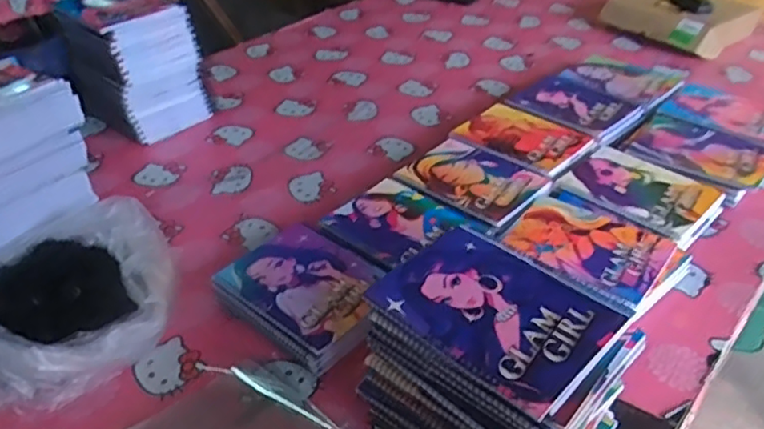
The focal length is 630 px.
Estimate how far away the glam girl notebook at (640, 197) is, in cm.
94.1
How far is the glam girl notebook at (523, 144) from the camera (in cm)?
106.9
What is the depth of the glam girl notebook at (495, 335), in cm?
57.7
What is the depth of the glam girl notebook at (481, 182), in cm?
97.3
